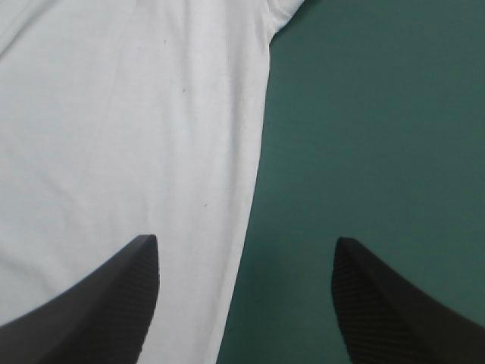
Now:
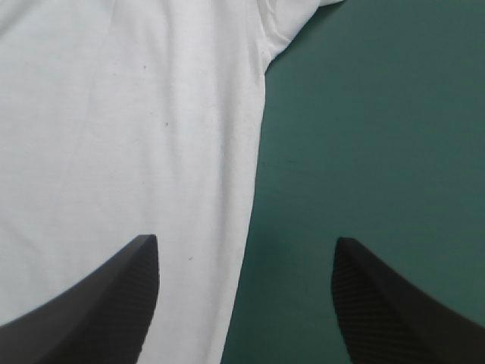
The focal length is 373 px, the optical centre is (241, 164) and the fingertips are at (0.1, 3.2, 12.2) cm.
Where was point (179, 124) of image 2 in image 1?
[194, 90]
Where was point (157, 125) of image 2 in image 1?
[176, 92]
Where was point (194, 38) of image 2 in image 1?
[207, 15]
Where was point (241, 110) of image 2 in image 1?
[249, 75]
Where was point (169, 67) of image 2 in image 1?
[186, 40]
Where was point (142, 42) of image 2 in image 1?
[162, 19]
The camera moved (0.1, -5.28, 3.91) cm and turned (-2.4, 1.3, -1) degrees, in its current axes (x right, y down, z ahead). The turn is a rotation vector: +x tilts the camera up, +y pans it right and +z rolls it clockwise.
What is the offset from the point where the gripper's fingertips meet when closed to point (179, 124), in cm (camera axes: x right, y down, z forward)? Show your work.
Same point in image 1: (194, 90)
Lens distortion: small
With the camera's turn undone = (194, 90) rotated by (2.4, -1.3, 1) degrees = (186, 72)
Shift in y = 72 - 124 = -52 px
Pixels from centre = 72 - 164 = -92 px
Depth = (focal length * move down - pixels from centre * move ahead) / shift = (373 * (-5.28) - (-92) * 3.91) / (-52) = (-1969.44 - (-359.72)) / (-52) = -1609.72 / (-52) = 31.0 cm
Right of the camera = (x - centre x) * depth / focal length = (179 - 241) * 31.0 / 373 = -5.2 cm
Down from the camera = (y - centre y) * depth / focal length = (124 - 164) * 31.0 / 373 = -3.3 cm
From the fingertips = (right, down, depth) - fingertips = (-5.2, -3.3, 31.0) - (0.1, 3.2, 12.2) = (-5.3, -6.5, 18.8) cm
Between the fingers? no
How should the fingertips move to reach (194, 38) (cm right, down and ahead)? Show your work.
Same point in image 1: (207, 15)
Lens distortion: small
With the camera's turn undone = (207, 15) rotated by (2.4, -1.3, 1) degrees = (201, -4)
Shift in y = -4 - 38 = -42 px
Pixels from centre = -4 - 164 = -168 px
Depth = (focal length * move down - pixels from centre * move ahead) / shift = (373 * (-5.28) - (-168) * 3.91) / (-42) = (-1969.44 - (-656.88)) / (-42) = -1312.56 / (-42) = 31.3 cm
Right of the camera = (x - centre x) * depth / focal length = (194 - 241) * 31.3 / 373 = -3.9 cm
Down from the camera = (y - centre y) * depth / focal length = (38 - 164) * 31.3 / 373 = -10.6 cm
From the fingertips = (right, down, depth) - fingertips = (-3.9, -10.6, 31.3) - (0.1, 3.2, 12.2) = (-4.0, -13.8, 19.1) cm
Between the fingers? no
